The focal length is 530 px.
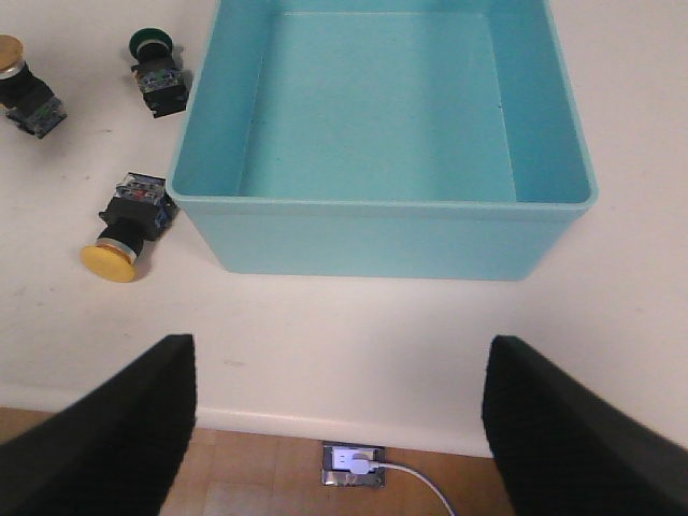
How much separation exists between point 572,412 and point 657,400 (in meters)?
0.30

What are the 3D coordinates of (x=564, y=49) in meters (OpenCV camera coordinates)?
(0.210, -0.183, 0.500)

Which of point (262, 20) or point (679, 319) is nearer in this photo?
point (679, 319)

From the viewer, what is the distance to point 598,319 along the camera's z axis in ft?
1.18

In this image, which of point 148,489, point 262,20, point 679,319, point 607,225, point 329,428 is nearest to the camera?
point 148,489

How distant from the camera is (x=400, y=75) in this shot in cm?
47.9

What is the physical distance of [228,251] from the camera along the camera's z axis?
35.2 centimetres

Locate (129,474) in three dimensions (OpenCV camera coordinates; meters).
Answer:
(-0.033, 0.036, 0.083)

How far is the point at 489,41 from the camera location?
497mm

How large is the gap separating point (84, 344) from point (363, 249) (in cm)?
19.9

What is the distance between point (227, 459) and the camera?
1.02m

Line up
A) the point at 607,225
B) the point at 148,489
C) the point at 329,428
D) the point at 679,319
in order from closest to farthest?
the point at 148,489, the point at 329,428, the point at 679,319, the point at 607,225

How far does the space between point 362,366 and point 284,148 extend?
19.5 cm

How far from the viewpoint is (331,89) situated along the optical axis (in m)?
0.47

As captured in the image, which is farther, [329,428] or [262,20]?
[262,20]

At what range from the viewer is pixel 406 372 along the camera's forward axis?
344 millimetres

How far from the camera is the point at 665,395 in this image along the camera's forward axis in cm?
33.3

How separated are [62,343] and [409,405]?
0.768 ft

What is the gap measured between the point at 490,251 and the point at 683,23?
375 mm

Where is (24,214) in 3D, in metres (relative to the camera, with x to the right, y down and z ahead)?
(-0.246, -0.024, 0.415)

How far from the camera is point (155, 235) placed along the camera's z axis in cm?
39.3

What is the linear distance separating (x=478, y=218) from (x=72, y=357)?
0.28 meters

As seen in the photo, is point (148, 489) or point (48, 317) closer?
point (148, 489)
